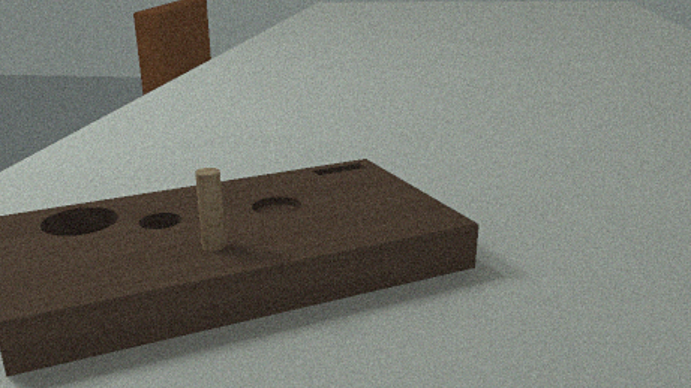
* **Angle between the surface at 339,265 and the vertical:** 0°
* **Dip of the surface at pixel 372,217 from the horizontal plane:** 0°
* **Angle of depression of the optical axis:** 20°
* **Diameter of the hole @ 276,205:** 0.02 m
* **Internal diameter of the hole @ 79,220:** 0.03 m
